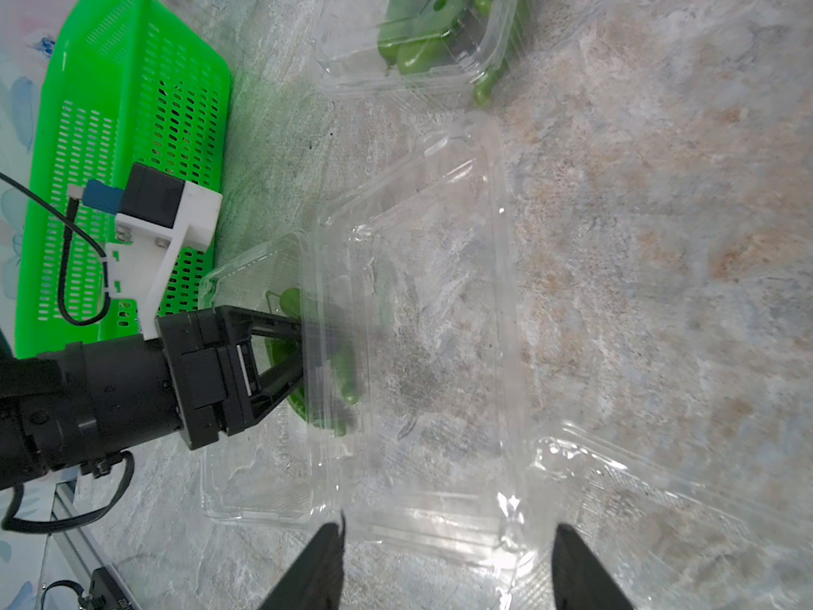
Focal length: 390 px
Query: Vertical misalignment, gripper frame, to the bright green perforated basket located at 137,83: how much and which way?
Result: Up by 10.7 cm
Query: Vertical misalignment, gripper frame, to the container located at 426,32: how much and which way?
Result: Up by 12.5 cm
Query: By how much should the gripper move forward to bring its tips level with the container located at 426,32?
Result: 20.4 cm
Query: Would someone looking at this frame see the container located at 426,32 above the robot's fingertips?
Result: Yes
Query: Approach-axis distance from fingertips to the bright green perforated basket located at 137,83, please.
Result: 30.6 cm
